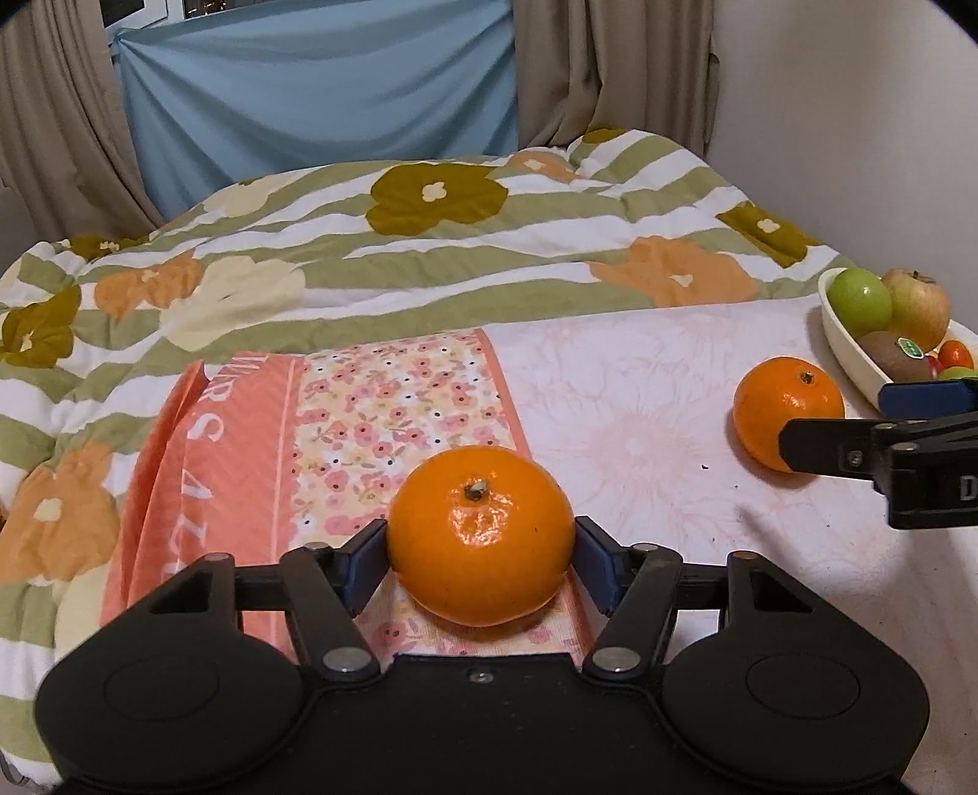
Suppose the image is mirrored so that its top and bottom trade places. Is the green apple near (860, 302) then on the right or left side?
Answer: Right.
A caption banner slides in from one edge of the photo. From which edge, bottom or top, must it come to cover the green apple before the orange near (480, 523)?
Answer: Top.
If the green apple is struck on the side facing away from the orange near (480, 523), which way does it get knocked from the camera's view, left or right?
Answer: Left.
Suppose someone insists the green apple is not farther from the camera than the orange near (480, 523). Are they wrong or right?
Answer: Wrong.
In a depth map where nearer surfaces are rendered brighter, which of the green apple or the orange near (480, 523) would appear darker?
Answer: The green apple.
